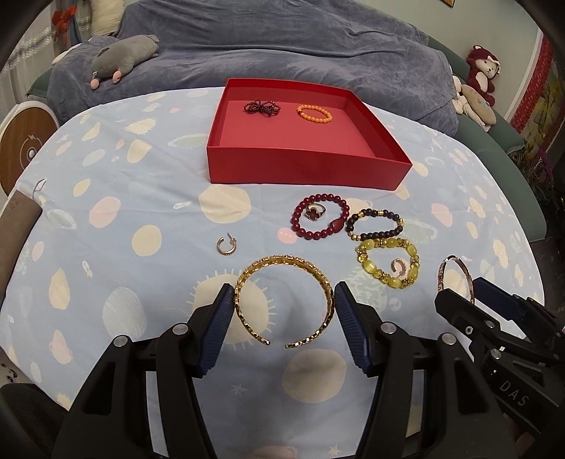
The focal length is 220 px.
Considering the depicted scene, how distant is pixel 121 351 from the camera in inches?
2.07

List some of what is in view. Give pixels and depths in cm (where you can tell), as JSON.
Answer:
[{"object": "spotted tablecloth", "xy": [141, 198], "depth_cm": 20.4}, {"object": "orange bead bracelet", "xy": [314, 115]}, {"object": "maroon bead strand", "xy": [261, 107]}, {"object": "red box", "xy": [304, 170], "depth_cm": 22.5}, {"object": "gold cuff bangle", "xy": [283, 260]}]

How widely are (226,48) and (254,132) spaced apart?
1021 mm

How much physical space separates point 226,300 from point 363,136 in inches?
13.67

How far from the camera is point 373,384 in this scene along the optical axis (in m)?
0.134

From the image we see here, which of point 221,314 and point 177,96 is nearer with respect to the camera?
point 221,314

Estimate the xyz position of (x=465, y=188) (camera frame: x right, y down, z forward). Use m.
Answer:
(0.375, -0.085, 0.325)

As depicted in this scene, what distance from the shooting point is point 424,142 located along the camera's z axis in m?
0.395

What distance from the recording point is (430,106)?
81.1 cm

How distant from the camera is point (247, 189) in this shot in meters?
0.228

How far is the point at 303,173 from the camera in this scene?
229mm

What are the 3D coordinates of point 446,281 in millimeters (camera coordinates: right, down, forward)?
(194, 62, 198)

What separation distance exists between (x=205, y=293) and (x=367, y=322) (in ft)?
0.426

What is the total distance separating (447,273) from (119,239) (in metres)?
0.369

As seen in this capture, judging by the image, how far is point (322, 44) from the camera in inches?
33.80

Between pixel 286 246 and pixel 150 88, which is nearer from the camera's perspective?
pixel 286 246

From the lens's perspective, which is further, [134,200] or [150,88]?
[150,88]

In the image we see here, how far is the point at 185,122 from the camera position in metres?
0.298
